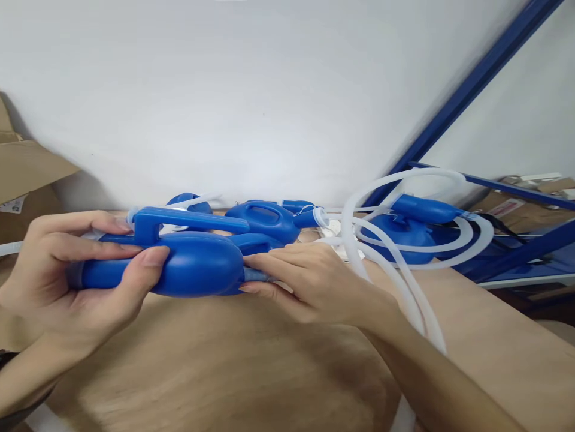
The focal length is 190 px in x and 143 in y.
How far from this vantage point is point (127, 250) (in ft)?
0.305

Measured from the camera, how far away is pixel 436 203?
538 mm

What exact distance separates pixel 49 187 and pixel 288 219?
637 mm

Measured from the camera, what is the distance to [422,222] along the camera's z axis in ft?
1.854

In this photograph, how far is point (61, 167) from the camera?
291 mm

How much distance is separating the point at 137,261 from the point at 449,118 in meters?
0.815

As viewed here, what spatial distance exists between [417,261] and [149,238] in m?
0.602

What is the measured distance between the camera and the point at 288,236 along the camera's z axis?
0.474 metres

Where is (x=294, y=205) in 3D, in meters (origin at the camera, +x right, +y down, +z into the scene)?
(0.017, -0.048, 0.645)

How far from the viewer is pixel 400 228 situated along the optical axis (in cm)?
60.6

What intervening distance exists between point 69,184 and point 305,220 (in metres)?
0.644

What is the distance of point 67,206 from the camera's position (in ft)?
1.246

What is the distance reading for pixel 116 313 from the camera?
87 millimetres

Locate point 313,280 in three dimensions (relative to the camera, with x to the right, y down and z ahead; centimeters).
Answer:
(1.8, 6.6, 15.6)

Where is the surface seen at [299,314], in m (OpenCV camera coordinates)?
(0.008, 0.108, 0.165)

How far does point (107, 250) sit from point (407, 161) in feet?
2.674

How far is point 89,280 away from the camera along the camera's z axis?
9.1 cm
